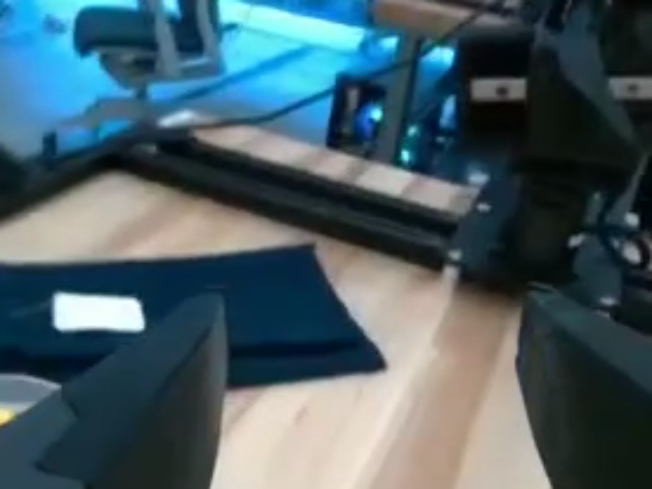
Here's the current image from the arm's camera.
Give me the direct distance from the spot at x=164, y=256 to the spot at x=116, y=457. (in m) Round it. The distance is about 0.46 m.
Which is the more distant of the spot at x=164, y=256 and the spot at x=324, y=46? The spot at x=324, y=46 is deeper.
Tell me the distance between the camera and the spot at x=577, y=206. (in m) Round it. Looks like 0.54 m.
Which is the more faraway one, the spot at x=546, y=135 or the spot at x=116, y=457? That's the spot at x=546, y=135.
